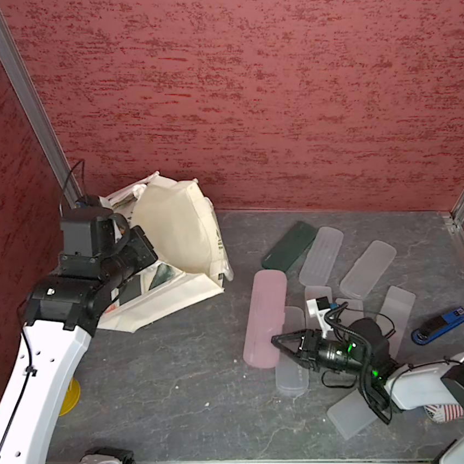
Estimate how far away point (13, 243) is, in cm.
91.9
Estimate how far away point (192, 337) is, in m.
0.965
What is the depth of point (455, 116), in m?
1.012
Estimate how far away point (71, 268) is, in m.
0.516
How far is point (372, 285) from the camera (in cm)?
105.9
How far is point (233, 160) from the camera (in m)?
1.110
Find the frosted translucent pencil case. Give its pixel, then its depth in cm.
(366, 274), 108.4 cm
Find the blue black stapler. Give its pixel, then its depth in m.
(453, 317), 0.964 m
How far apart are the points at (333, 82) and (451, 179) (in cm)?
49.6
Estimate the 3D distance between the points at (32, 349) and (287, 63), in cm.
77.1
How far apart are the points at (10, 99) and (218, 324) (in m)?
0.720
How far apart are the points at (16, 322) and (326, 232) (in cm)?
84.2
